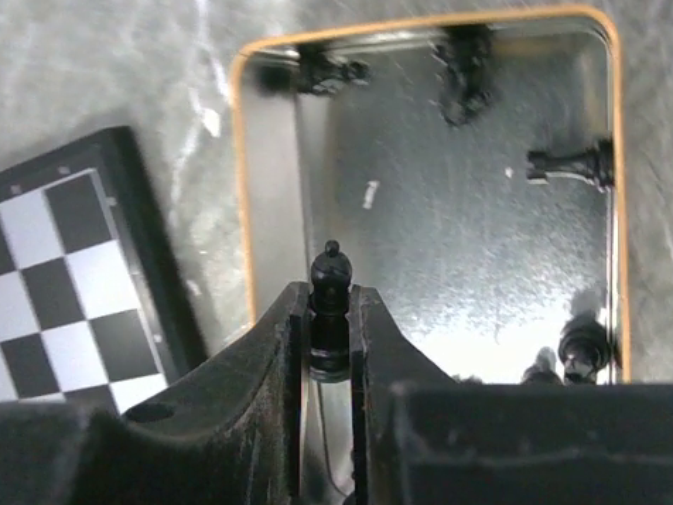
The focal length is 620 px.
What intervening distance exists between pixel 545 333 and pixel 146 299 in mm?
168

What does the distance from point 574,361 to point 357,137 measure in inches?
4.48

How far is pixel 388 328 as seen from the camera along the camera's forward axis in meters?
0.115

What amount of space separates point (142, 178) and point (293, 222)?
0.262 feet

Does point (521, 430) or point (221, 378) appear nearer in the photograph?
point (521, 430)

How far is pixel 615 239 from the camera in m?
0.207

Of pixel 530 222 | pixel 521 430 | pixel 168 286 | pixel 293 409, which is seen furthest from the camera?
pixel 168 286

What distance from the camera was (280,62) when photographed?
217mm

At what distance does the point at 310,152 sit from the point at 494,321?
9.7 cm

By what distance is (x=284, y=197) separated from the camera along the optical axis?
235mm

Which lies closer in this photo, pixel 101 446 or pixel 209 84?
pixel 101 446

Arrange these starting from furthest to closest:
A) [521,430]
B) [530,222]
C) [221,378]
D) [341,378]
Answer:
[530,222], [341,378], [221,378], [521,430]

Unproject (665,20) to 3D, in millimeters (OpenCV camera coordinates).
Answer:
(105, -74, 189)

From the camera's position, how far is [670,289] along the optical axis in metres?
0.206

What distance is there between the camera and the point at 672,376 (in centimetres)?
21.3

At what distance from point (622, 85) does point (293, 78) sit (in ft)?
0.382

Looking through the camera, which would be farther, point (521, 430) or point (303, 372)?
point (303, 372)

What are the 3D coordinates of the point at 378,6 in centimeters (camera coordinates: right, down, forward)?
(1.5, -9.1, 22.2)

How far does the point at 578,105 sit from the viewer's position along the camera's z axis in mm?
203

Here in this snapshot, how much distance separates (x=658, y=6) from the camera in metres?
0.188

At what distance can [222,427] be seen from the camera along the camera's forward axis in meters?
0.068

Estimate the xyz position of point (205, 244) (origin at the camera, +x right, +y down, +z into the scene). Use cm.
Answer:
(-5.8, -0.4, 27.5)

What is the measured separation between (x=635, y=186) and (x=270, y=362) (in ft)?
0.520
